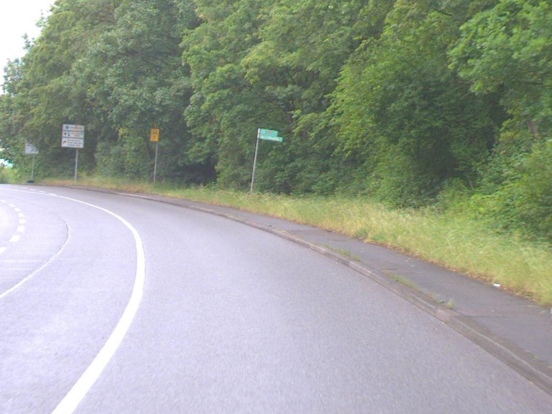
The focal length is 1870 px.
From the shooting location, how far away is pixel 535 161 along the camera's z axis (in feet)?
125

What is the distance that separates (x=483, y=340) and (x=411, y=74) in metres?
30.0

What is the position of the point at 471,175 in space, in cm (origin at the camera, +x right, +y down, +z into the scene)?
(509, -80, 4864)

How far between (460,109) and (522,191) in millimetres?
7815

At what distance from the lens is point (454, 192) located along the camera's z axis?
48865 millimetres

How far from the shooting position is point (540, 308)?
1982cm

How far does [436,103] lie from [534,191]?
8.18m

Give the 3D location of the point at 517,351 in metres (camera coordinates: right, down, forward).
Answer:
(1.97, 1.17, 15.21)

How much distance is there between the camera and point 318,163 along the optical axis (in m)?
69.6

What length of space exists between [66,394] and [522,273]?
38.3 ft

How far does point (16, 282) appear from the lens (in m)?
24.6

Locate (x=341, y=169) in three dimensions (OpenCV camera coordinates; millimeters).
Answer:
(2419, -1366, 69022)

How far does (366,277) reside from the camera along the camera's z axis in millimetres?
26895

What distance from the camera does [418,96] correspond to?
46712 mm

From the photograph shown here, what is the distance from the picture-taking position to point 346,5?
140 feet

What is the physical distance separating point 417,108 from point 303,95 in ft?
87.0

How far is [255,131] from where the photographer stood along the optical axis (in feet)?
242

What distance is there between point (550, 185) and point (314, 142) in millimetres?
37194

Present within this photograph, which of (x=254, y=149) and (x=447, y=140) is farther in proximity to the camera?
(x=254, y=149)
